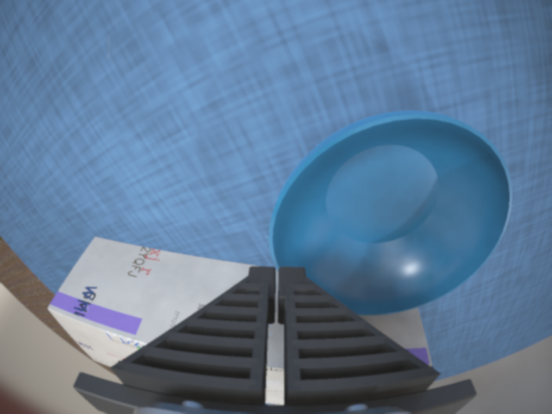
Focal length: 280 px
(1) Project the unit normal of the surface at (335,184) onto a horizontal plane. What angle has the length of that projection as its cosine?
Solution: approximately 89 deg
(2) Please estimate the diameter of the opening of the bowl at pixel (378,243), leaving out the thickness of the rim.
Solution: approximately 0.12m
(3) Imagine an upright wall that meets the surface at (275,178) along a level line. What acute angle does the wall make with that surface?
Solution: approximately 90 deg
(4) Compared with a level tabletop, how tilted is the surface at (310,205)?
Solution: approximately 39 deg
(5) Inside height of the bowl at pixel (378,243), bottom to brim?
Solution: approximately 0.04m
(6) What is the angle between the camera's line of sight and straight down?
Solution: approximately 36 deg
